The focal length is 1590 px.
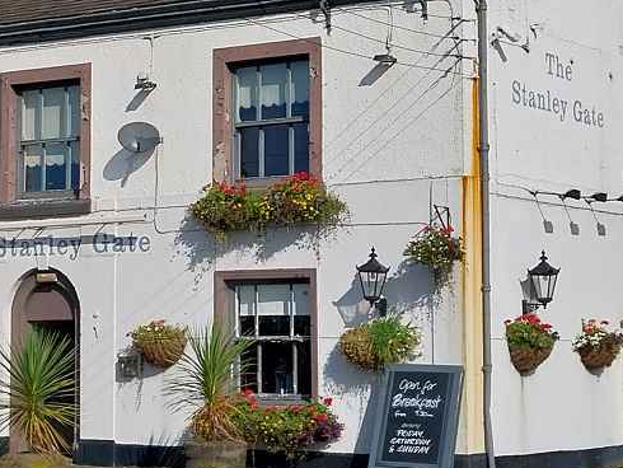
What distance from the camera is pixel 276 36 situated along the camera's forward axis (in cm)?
2133

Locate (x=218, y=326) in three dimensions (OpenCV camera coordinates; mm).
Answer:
(-1239, 1219, 21098)

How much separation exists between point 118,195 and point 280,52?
3226 mm

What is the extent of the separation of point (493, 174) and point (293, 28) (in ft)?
11.0

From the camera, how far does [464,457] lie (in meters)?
19.9

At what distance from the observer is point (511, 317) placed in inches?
808

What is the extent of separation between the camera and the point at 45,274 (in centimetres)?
2300

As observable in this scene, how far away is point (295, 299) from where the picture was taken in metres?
21.3

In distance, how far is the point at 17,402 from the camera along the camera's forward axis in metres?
21.7

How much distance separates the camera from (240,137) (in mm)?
21809

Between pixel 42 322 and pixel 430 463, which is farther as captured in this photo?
pixel 42 322

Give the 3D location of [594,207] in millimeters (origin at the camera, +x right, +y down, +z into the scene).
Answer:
(3943, -374, 22592)

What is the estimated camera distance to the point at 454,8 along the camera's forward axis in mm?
20175

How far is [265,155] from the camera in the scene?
2163 cm

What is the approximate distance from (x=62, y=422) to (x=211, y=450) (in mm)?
4398

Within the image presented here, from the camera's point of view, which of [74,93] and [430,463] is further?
[74,93]

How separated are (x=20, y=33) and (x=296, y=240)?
5.63m

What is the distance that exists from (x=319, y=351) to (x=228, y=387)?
1336mm

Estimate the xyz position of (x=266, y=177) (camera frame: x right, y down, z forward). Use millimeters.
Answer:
(-612, -767, 21568)

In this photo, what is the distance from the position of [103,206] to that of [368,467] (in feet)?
18.1
